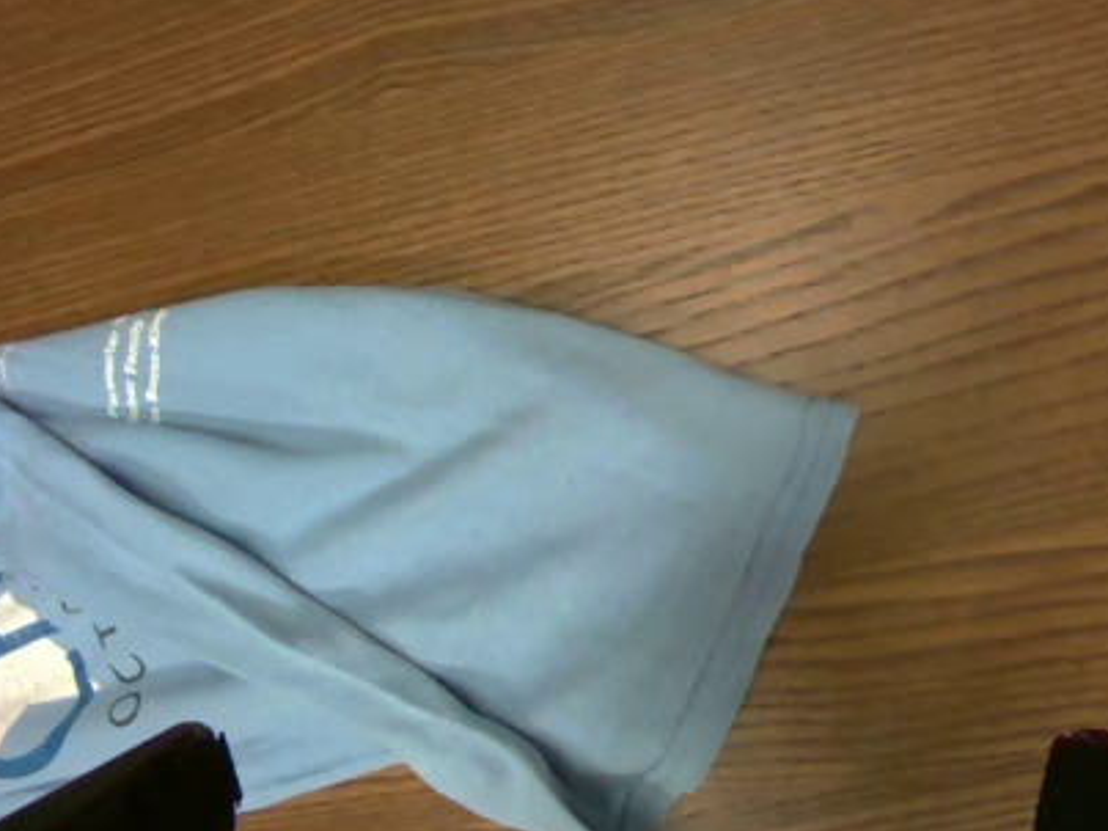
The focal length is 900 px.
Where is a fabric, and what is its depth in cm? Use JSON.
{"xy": [383, 529], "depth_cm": 32.7}
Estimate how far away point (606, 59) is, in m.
0.311
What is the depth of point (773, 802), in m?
0.308
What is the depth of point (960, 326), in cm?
29.6
